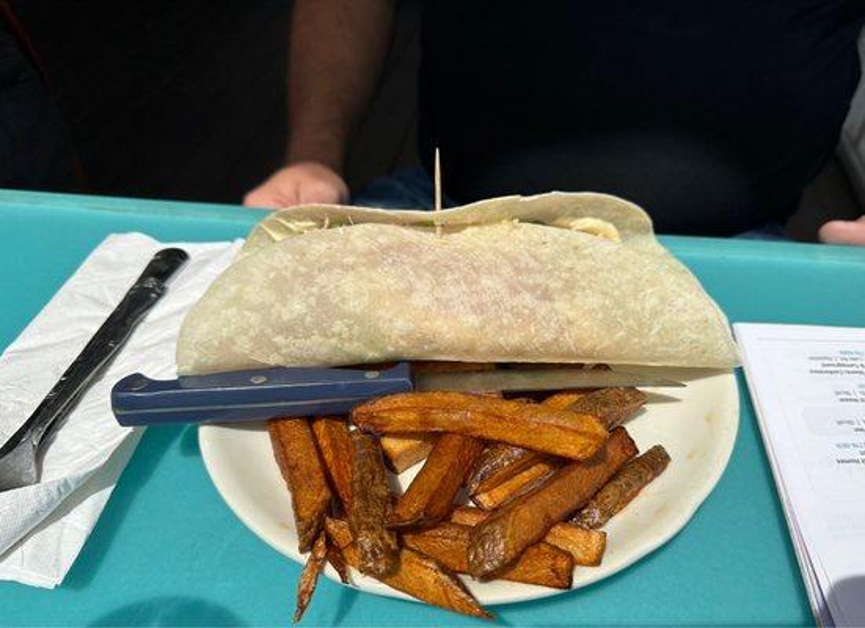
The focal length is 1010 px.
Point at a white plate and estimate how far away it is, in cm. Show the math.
Pixel: (627, 534)
Endpoints: (226, 501), (726, 463)
Apparent span = √((726 - 226)² + (501 - 463)²) = 501 px
Real span ≈ 19.9 cm
Distance = focal length · real span / apparent span = 1010 · 19.9 / 501 = 40.1 cm
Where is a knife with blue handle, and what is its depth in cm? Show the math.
Pixel: (324, 391)
Endpoints: (112, 401), (677, 382)
Apparent span = √((677 - 112)² + (401 - 382)²) = 565 px
Real span ≈ 22.8 cm
Distance = focal length · real span / apparent span = 1010 · 22.8 / 565 = 40.8 cm
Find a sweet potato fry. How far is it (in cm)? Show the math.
Pixel: (484, 421)
Endpoints: (355, 408), (606, 437)
Apparent span = √((606 - 355)² + (437 - 408)²) = 253 px
Real span ≈ 9.7 cm
Distance = focal length · real span / apparent span = 1010 · 9.7 / 253 = 38.7 cm
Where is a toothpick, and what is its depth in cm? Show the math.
Pixel: (437, 192)
Endpoints: (437, 146), (437, 234)
Apparent span = 234 - 146 = 88 px
Real span ≈ 3.9 cm
Distance = focal length · real span / apparent span = 1010 · 3.9 / 88 = 44.8 cm
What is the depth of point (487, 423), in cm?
38.7
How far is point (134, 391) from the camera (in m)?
0.399
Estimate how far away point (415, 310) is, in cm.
41.9
